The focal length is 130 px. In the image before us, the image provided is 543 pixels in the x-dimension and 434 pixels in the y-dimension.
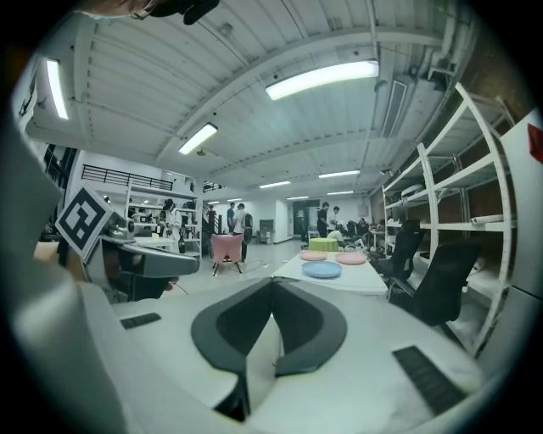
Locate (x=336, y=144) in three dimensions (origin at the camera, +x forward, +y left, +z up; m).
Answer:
(2.354, -1.385, 1.483)

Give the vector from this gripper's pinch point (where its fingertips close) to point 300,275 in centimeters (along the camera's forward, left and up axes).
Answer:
(61.3, -18.5, -31.7)

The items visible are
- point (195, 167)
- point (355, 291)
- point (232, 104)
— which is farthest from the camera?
point (195, 167)

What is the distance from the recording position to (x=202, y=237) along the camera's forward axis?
12.169 ft

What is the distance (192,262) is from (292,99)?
237.9cm

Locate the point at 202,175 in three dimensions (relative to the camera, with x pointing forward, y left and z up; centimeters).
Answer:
(421.9, 250.3, 139.0)

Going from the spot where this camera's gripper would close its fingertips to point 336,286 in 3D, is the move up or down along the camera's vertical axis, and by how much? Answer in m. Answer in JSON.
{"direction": "down", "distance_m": 0.302}

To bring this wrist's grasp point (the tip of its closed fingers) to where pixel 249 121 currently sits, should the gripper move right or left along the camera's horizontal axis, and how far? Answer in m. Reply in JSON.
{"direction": "left", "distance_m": 0.399}

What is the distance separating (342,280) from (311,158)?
3.62 meters

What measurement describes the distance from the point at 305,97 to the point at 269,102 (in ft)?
1.84

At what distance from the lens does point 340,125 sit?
201.7cm

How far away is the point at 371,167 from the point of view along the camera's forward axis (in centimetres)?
360.2

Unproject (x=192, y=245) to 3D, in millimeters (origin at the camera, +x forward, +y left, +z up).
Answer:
(3840, 2660, -1056)

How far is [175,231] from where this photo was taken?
2.35 m

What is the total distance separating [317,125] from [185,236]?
171.37 inches

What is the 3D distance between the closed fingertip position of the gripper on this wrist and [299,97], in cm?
237.5

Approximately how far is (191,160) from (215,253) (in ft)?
9.79

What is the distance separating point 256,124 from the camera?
2181 mm

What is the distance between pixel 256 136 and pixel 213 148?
4.107 feet

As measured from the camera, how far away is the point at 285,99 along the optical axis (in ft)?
5.23

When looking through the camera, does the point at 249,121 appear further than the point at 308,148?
No

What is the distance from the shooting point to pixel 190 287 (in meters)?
1.82

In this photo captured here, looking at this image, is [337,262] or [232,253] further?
[232,253]

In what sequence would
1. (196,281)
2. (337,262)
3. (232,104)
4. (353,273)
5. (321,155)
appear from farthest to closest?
(321,155)
(196,281)
(232,104)
(337,262)
(353,273)

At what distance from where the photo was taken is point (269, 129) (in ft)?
7.67

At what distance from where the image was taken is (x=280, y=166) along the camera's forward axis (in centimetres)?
411.3
